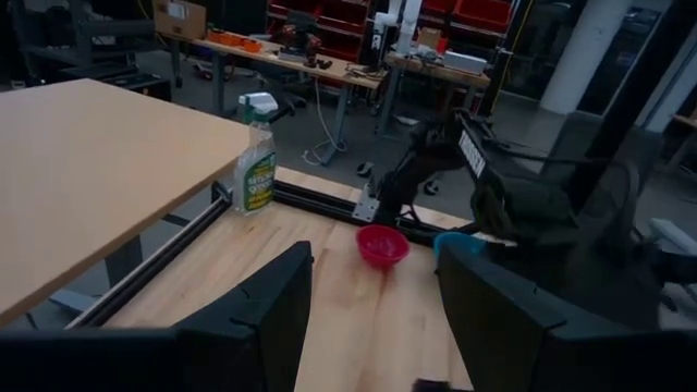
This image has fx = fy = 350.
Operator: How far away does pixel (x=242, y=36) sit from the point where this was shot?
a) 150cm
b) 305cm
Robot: b
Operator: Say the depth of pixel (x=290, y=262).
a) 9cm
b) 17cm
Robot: a
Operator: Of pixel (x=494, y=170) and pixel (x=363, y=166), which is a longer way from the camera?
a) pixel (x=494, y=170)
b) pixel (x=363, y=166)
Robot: b
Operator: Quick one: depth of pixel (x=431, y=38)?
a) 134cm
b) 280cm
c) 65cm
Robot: b
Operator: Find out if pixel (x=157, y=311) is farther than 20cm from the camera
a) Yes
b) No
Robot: a
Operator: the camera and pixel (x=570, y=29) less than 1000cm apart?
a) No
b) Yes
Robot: b
